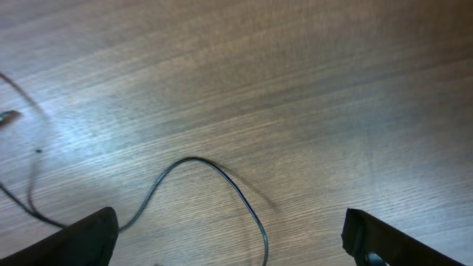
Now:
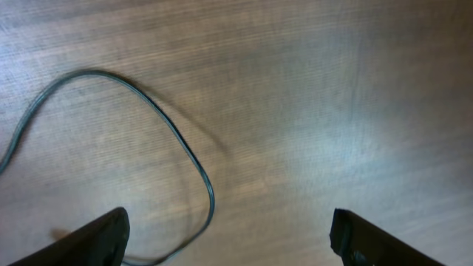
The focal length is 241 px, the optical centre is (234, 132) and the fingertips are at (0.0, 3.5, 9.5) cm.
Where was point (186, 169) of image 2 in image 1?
[247, 221]
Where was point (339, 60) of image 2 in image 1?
[353, 141]
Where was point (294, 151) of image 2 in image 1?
[329, 208]
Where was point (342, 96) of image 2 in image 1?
[362, 166]
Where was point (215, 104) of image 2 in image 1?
[265, 174]
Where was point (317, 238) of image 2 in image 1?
out of view
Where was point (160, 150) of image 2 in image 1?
[229, 208]
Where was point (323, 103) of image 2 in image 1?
[346, 172]
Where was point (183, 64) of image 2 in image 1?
[245, 151]
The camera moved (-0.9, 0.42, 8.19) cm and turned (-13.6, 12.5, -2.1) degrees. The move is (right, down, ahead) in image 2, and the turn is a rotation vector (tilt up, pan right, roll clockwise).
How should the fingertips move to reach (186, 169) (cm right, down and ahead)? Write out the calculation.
Same point in image 1: (247, 221)
Lens distortion: small
Without the rotation = (247, 221) rotated by (13.6, -12.5, 2.1) degrees = (192, 160)
Parallax in y = 160 - 169 = -9 px, too small to triangulate
Depth by eye ≈ 17.9 cm
Right of the camera = (x - centre x) * depth / focal length = (186 - 234) * 17.9 / 241 = -3.6 cm
Down from the camera = (y - centre y) * depth / focal length = (169 - 132) * 17.9 / 241 = 2.7 cm
From the fingertips = (right, down, depth) - fingertips = (-3.6, 2.7, 17.9) - (0.0, 3.5, 9.5) = (-3.6, -0.8, 8.4) cm
Between the fingers? no
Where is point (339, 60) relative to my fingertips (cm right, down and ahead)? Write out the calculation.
Same point in image 1: (353, 141)
Lens distortion: small
Without the rotation = (353, 141) rotated by (13.6, -12.5, 2.1) degrees = (295, 88)
Parallax in x = 295 - 339 = -44 px
Pixels from centre = 295 - 234 = 61 px
Depth = (focal length * move right - pixels from centre * move ahead) / parallax = (241 * (-0.9) - 61 * 8.19) / (-44) = (-216.9 - 499.59) / (-44) = -716.49 / (-44) = 16.3 cm
Right of the camera = (x - centre x) * depth / focal length = (339 - 234) * 16.3 / 241 = 7.1 cm
Down from the camera = (y - centre y) * depth / focal length = (60 - 132) * 16.3 / 241 = -4.9 cm
From the fingertips = (right, down, depth) - fingertips = (7.1, -4.9, 16.3) - (0.0, 3.5, 9.5) = (7.1, -8.4, 6.8) cm
Between the fingers? no
